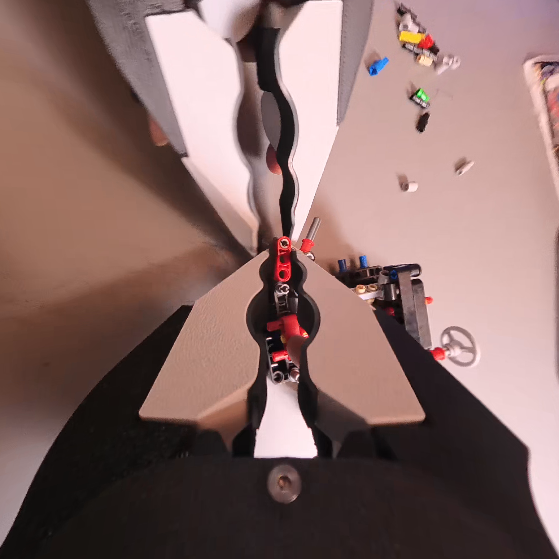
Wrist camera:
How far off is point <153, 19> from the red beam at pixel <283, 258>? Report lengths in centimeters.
9.5 centimetres.

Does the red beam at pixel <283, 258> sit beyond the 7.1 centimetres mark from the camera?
Yep.

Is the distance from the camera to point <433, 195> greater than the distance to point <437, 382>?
Yep.

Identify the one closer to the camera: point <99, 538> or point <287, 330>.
Point <99, 538>.

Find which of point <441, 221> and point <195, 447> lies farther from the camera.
Point <441, 221>.

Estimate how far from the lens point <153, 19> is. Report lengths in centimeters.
8.7 centimetres.

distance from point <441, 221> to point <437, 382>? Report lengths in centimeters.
19.1 centimetres.

